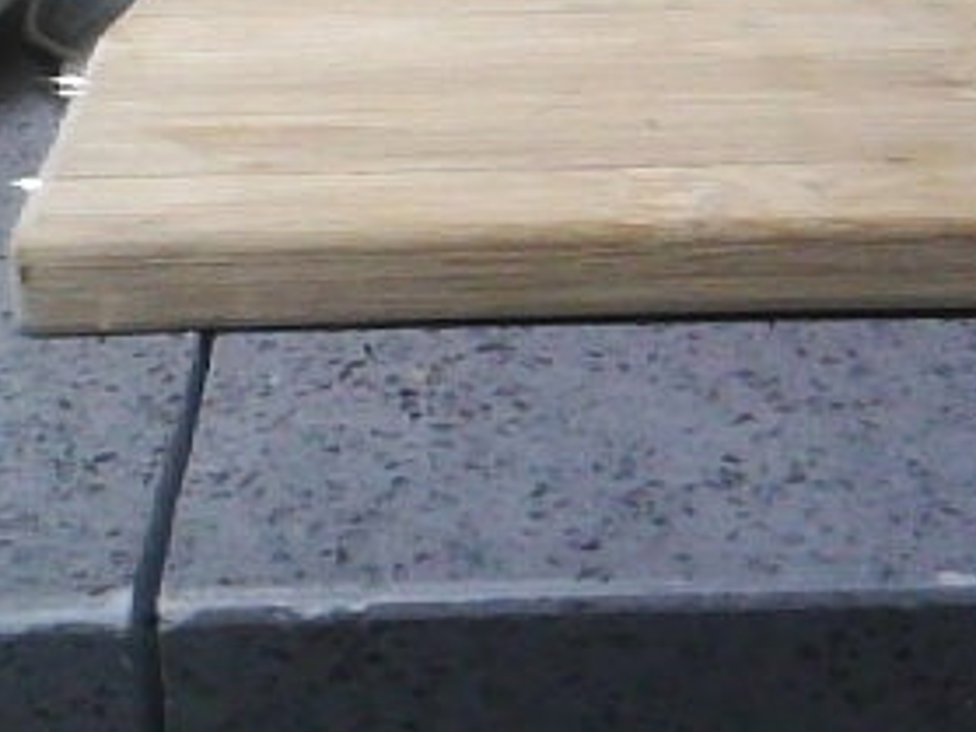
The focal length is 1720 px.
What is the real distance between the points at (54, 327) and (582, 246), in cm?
7.9
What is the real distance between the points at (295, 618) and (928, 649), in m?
0.077
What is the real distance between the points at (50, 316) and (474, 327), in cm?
6.3
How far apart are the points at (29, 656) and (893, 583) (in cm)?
10.4
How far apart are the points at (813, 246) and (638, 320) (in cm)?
2.8
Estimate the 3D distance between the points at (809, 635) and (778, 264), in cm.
6.2
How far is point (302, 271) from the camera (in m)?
0.255
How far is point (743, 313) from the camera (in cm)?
26.0
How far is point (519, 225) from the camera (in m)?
0.257
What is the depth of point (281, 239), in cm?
25.5
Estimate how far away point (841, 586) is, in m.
0.209
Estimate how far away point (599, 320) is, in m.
0.259
